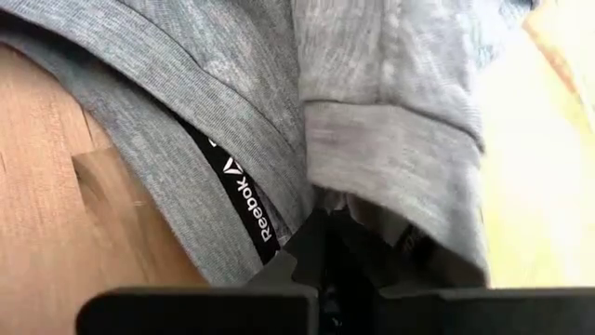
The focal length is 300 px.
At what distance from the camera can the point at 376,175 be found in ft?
0.34

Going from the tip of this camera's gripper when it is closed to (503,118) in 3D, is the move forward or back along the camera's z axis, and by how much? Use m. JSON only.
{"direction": "forward", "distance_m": 0.036}

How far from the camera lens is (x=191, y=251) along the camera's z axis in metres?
0.10

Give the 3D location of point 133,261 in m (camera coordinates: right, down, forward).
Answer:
(-0.053, 0.029, 0.095)

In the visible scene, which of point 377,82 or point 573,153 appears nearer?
point 377,82

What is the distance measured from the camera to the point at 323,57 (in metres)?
0.12

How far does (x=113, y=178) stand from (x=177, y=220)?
0.97 inches

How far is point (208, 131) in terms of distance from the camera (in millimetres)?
105

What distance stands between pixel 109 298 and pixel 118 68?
0.286 feet

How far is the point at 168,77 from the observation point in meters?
0.10

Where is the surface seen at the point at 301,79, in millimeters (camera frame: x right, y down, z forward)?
(1, -36, 117)

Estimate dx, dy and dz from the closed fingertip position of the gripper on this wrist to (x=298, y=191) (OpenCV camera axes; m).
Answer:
(-0.011, -0.011, 0.004)

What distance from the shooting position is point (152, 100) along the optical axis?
0.338 feet

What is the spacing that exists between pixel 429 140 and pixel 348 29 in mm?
51

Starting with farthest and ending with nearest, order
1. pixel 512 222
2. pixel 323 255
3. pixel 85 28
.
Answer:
pixel 512 222, pixel 85 28, pixel 323 255

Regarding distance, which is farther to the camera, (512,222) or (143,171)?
(512,222)

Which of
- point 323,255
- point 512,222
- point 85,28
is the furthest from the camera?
point 512,222

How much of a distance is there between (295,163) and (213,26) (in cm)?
5.9

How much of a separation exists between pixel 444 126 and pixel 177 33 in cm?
9.8

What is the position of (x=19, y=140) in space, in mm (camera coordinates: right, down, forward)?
(-84, -9, 89)

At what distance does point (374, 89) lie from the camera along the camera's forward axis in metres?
0.11

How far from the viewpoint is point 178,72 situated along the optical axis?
105 mm

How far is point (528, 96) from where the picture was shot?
0.498 feet

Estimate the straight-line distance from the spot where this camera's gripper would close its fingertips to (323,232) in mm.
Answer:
24

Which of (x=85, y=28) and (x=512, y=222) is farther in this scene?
(x=512, y=222)

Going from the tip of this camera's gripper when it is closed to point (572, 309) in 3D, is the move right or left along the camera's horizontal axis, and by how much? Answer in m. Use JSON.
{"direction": "right", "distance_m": 0.022}

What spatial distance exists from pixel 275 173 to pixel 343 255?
42 mm
